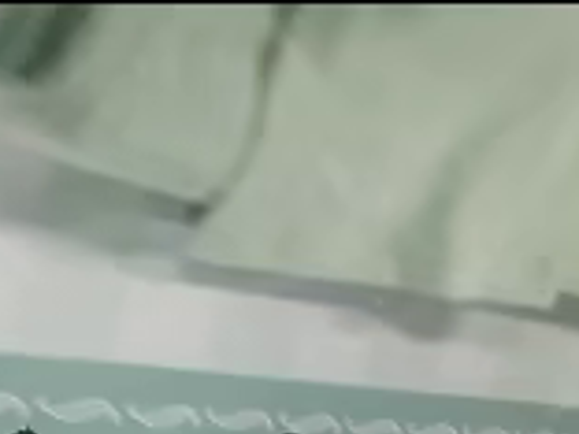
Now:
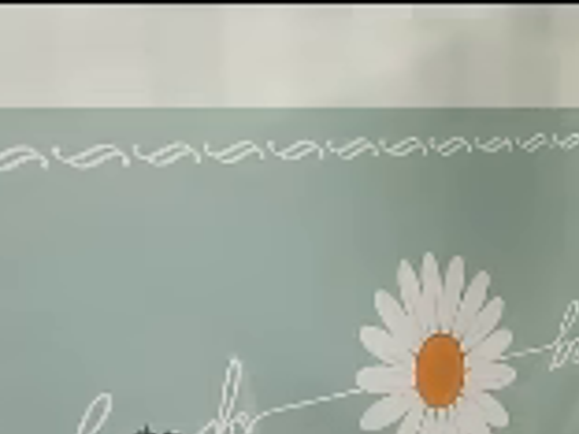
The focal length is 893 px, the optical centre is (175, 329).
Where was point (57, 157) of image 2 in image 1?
[411, 433]
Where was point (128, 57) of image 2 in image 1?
[491, 358]
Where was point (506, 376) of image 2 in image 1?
out of view
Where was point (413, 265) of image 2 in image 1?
out of view
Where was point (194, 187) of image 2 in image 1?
out of view
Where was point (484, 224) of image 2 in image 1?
out of view
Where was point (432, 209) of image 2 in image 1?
out of view
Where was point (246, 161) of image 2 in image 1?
out of view
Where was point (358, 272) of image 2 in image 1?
out of view
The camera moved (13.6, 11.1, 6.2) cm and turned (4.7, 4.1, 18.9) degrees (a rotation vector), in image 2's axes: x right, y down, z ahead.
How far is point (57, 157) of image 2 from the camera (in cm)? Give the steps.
Same point in image 1: (411, 433)
Lens distortion: small
Without the rotation = (411, 433) rotated by (-4.7, -4.1, -18.9) degrees = (379, 433)
Parallax in x = 379 - 57 = 322 px
Pixels from centre = 379 - 175 = 204 px
Depth = (focal length * move right - pixels from centre * move ahead) / parallax = (893 * 13.6 - 204 * 6.2) / 322 = (12144.8 - 1264.8) / 322 = 10880 / 322 = 33.8 cm
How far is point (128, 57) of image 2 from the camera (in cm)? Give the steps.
Same point in image 1: (491, 358)
Lens distortion: small
Without the rotation = (491, 358) rotated by (-4.7, -4.1, -18.9) degrees = (427, 337)
Parallax in x = 427 - 128 = 299 px
Pixels from centre = 427 - 175 = 252 px
Depth = (focal length * move right - pixels from centre * move ahead) / parallax = (893 * 13.6 - 252 * 6.2) / 299 = (12144.8 - 1562.4) / 299 = 10582.4 / 299 = 35.4 cm
